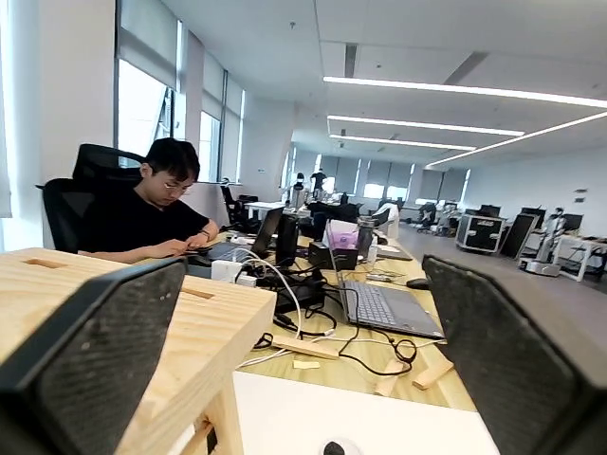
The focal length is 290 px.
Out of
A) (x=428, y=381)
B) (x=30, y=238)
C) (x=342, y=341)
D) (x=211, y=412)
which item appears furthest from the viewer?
(x=30, y=238)

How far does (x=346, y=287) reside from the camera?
94.1 centimetres

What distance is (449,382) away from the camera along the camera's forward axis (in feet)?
1.749

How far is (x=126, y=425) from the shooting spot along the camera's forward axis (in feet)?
0.221

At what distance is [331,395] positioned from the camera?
448 mm

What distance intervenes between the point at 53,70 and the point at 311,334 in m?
1.635

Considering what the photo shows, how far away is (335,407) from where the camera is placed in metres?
0.426

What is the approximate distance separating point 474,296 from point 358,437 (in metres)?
0.393

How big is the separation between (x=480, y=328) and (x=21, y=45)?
193.1cm

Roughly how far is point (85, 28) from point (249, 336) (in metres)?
1.944

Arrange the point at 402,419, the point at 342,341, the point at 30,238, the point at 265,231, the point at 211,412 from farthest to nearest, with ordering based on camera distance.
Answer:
the point at 30,238 → the point at 265,231 → the point at 342,341 → the point at 402,419 → the point at 211,412

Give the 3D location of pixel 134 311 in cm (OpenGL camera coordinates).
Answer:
(-4.0, -1.6, -6.9)

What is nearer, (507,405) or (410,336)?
(507,405)

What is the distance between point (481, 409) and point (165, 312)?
0.282 feet

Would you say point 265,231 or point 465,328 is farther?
point 265,231

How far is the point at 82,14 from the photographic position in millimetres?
1357

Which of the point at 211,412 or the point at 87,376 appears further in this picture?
the point at 211,412

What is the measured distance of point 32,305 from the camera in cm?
15.4

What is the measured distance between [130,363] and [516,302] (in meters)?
0.087

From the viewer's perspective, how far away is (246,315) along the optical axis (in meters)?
0.183

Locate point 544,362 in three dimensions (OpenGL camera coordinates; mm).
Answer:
(44, -21, -52)

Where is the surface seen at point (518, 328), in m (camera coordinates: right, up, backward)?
(0.044, -0.017, -0.058)

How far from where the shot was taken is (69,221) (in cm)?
101.5
